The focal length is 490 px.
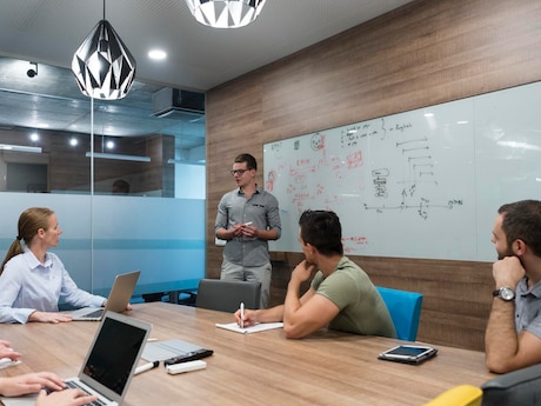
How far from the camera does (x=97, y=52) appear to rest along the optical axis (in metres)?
2.45

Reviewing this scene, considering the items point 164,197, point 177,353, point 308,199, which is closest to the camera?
point 177,353

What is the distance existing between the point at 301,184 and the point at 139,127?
1.96m

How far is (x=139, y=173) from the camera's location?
17.1 ft

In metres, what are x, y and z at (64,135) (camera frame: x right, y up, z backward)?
(-2.06, 0.67, -4.79)

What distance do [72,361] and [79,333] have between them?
0.48m

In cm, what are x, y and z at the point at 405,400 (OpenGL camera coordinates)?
(35, -52, -129)

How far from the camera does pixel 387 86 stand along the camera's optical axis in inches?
150

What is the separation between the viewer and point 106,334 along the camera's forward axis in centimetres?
142

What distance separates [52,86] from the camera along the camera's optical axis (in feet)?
16.2

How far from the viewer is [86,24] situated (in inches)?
153

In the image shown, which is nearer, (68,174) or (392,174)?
(392,174)

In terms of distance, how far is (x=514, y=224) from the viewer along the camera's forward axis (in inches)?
69.7

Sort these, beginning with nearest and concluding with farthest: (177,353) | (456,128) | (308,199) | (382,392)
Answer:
1. (382,392)
2. (177,353)
3. (456,128)
4. (308,199)

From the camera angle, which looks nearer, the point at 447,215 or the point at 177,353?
the point at 177,353

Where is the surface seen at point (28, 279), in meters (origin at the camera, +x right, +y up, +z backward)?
(-1.33, -0.42, -2.61)

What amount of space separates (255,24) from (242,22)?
2219 millimetres

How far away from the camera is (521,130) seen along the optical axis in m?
3.08

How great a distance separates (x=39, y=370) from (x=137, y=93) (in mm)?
4253

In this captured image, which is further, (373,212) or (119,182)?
(119,182)

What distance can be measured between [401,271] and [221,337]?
201 centimetres

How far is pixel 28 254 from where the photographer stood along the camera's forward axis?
2681 mm

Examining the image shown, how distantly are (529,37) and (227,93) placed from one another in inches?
123
